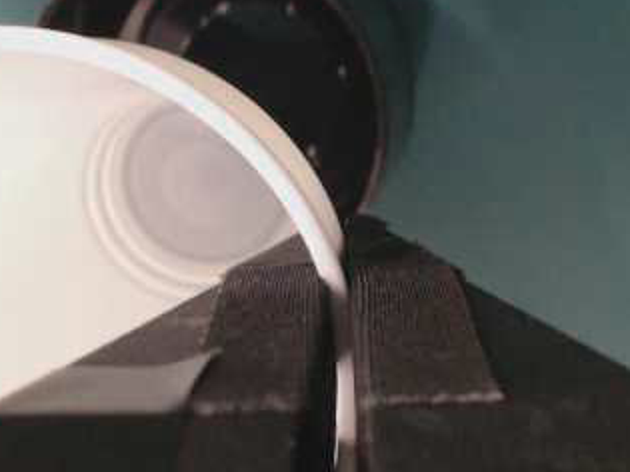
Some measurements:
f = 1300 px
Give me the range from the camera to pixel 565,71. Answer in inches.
Roughly 11.9 inches from the viewpoint.
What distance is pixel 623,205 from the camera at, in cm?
About 30.9 centimeters from the camera.
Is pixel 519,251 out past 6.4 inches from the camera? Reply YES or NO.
YES.
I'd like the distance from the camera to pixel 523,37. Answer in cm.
Maybe 30.2 centimeters.
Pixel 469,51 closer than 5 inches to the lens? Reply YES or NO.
NO.
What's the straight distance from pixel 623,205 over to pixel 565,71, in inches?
Somewhere around 1.4 inches.
